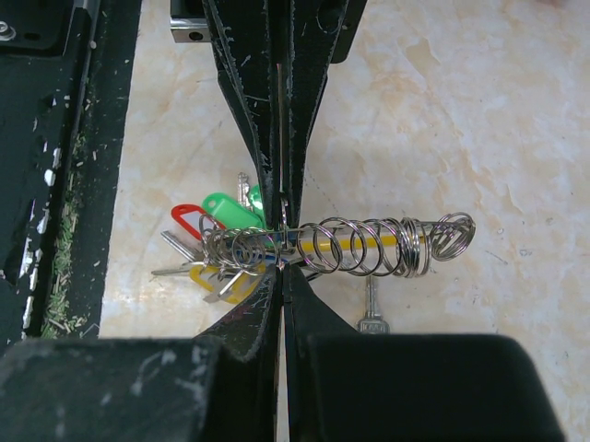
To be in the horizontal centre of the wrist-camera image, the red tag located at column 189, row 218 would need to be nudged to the right.
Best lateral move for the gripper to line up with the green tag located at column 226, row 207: left.
